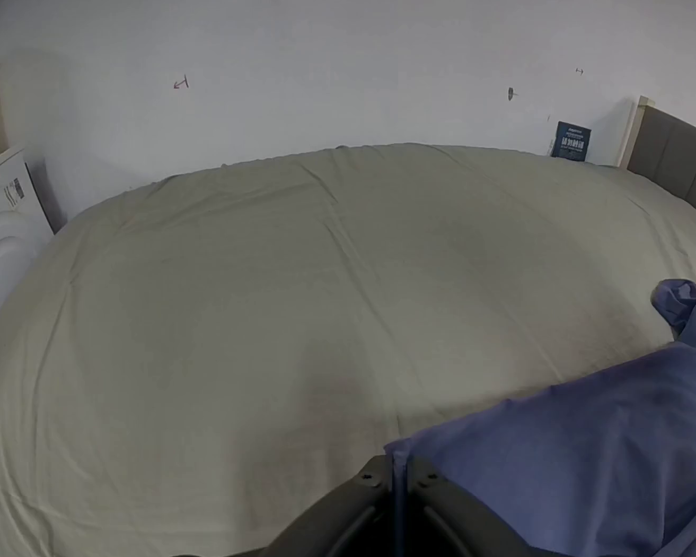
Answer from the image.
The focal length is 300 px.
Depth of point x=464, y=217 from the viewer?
42.9 centimeters
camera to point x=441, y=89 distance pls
78.1 centimeters
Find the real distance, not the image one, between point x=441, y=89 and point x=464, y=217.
60.6 centimeters
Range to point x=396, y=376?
22.7 centimeters
